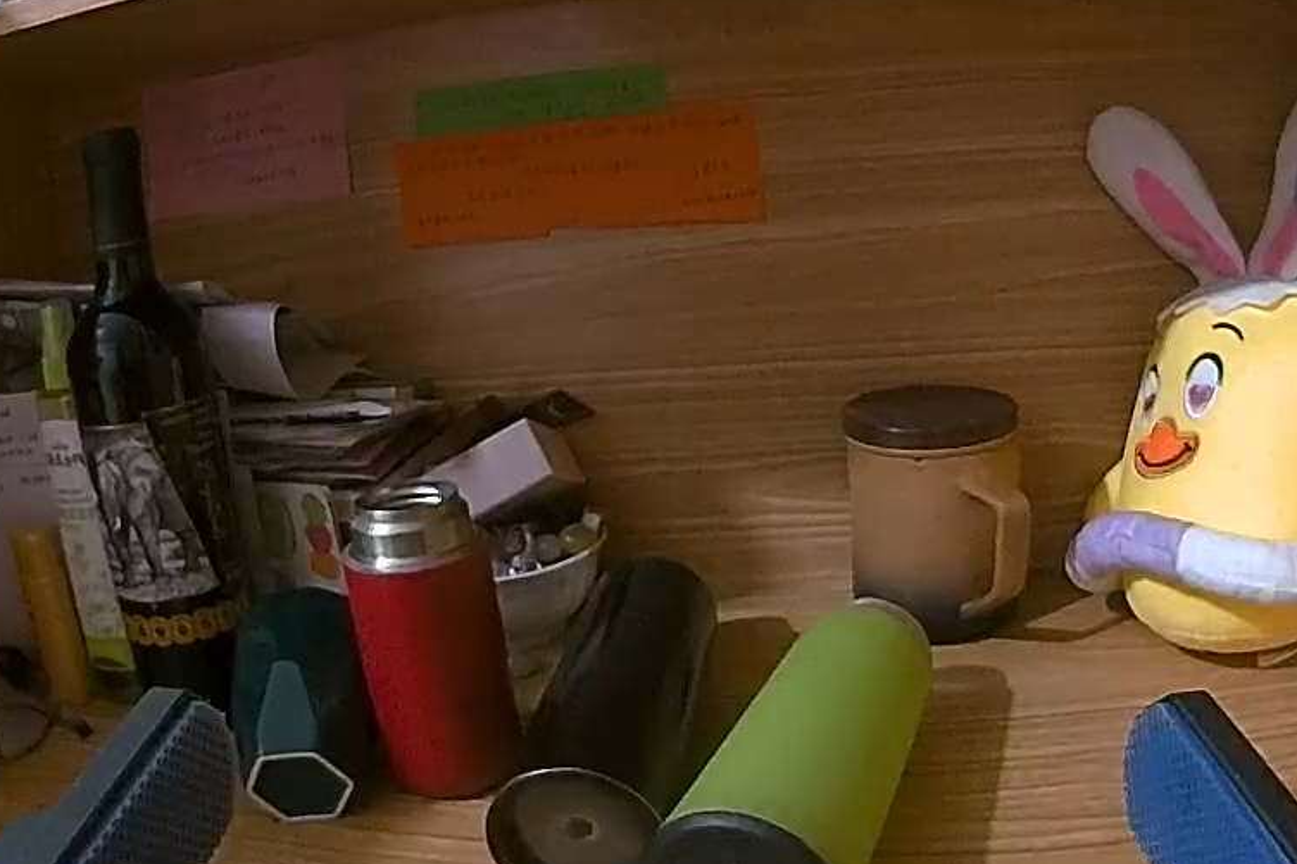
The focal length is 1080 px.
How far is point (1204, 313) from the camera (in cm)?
46.2
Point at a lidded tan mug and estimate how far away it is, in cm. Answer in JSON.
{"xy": [937, 513], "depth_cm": 50.3}
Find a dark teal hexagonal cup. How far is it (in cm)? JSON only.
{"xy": [302, 720], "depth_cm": 40.6}
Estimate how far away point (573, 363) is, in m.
0.617
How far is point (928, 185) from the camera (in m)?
0.560
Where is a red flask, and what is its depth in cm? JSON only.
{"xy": [432, 642], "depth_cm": 41.0}
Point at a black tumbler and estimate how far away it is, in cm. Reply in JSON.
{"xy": [609, 728], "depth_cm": 37.6}
